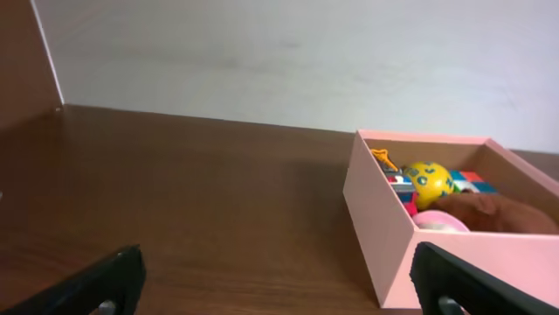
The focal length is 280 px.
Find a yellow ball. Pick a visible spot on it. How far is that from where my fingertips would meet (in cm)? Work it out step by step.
Where the fingertips would meet: pixel (278, 258), depth: about 9.5 cm
Yellow ball: pixel (430, 176), depth: about 35.8 cm
Forward = object depth - fingertip depth = 35.8 - 9.5 = 26.3 cm
Right of the fingertips: about 18.9 cm
Down from the fingertips: about -1.1 cm
Straight-line distance = sqrt(forward^2 + right^2 + down^2) = sqrt(26.3^2 + 18.9^2 + (-1.1)^2) = 32.4 cm
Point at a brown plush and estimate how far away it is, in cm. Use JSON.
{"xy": [490, 213], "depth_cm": 29.2}
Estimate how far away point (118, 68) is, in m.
0.616
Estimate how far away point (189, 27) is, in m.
0.560
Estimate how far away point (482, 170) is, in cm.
38.1
